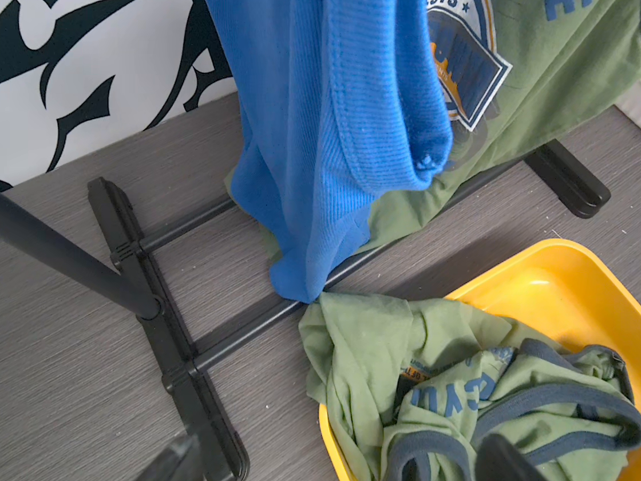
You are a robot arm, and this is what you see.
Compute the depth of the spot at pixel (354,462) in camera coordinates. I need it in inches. It's about 15 inches away.
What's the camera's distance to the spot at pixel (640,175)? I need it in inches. Depth: 22 inches.
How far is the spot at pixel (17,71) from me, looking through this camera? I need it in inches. Its depth is about 18 inches.
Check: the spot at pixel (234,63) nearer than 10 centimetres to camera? no
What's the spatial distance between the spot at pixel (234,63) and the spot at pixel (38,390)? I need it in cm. Approximately 42 centimetres.
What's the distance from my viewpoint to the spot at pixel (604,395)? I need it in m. Estimated at 0.35 metres.
